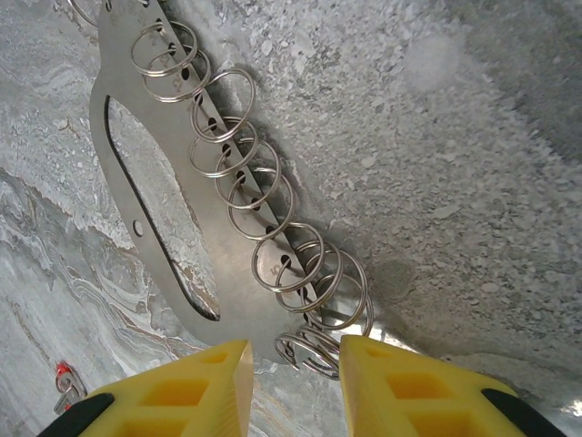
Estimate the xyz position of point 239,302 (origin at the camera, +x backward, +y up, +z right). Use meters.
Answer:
(-0.130, -0.031, -0.019)

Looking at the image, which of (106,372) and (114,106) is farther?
(106,372)

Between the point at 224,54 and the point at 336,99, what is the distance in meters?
0.043

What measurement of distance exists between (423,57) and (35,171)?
22.3 centimetres

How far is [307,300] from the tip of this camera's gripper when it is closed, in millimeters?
20

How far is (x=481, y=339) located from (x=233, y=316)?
84 millimetres

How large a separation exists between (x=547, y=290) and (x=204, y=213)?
0.347ft

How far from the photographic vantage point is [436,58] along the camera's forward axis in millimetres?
80

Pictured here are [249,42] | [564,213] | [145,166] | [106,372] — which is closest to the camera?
[564,213]

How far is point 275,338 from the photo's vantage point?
0.122 m

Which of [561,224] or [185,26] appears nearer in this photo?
[561,224]

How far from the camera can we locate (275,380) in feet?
0.428

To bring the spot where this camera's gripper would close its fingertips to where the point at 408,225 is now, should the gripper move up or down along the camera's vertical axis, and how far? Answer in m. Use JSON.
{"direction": "up", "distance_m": 0.034}

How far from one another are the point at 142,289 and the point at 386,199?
0.420ft

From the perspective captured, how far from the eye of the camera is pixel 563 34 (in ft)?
0.220

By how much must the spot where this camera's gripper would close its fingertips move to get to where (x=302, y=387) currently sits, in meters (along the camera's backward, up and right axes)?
(-0.030, -0.023, 0.002)

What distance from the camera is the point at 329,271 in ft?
0.351

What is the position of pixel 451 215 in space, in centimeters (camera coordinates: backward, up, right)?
(-8.5, 0.1, 3.8)

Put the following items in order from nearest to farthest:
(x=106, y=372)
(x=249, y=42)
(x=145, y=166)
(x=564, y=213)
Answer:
(x=564, y=213), (x=249, y=42), (x=145, y=166), (x=106, y=372)

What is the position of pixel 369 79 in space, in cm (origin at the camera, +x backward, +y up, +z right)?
(-8.9, 3.5, 1.9)

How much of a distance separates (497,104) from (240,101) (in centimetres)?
7.3

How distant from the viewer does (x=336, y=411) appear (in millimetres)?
117

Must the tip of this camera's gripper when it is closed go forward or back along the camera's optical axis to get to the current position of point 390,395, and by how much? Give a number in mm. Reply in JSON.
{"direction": "back", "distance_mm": 31}

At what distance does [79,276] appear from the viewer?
204 millimetres

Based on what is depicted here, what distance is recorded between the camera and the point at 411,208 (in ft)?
0.295

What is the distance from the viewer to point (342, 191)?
100 mm

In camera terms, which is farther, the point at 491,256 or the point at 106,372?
the point at 106,372
